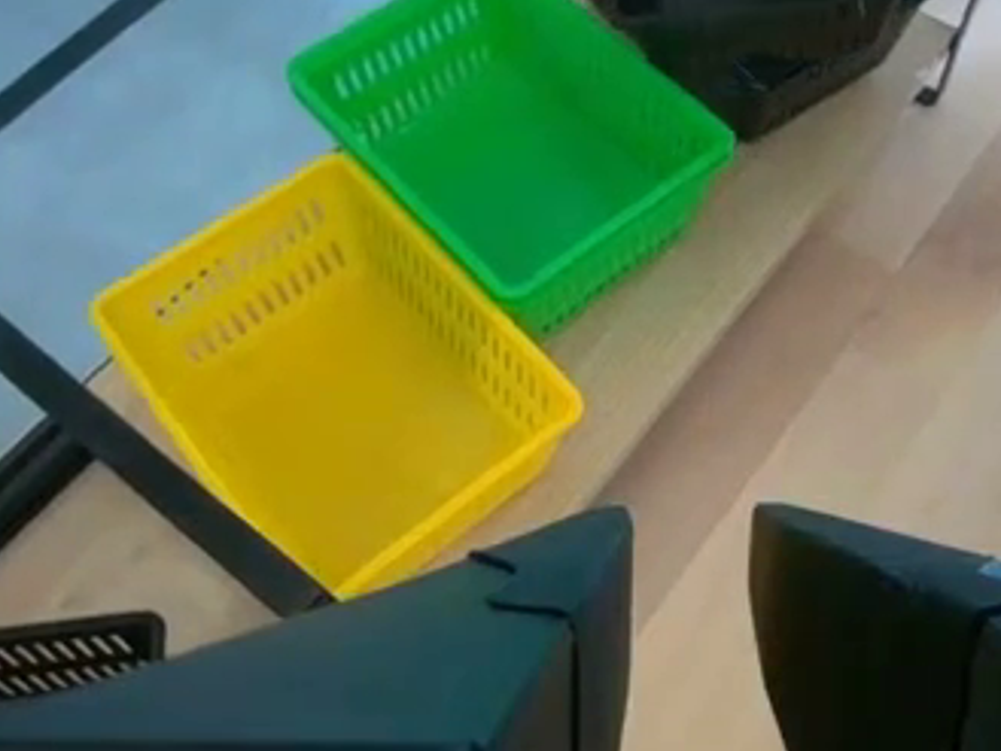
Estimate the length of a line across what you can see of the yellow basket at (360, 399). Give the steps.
True size ≈ 15.3 cm
Opposite edges: (195, 234), (475, 522)
Size in the image = sqrt((475 - 195)^2 + (522 - 234)^2) = 402 px
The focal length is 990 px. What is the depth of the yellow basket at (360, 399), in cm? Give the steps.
Depth = focal length * true size / size in the image = 990 * 15.3 / 402 = 37.7 cm
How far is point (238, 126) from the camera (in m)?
1.554
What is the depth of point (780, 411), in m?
0.448
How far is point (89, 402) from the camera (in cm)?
41.0
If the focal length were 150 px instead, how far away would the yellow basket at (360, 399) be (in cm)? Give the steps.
Depth = focal length * true size / size in the image = 150 * 15.3 / 402 = 5.7 cm
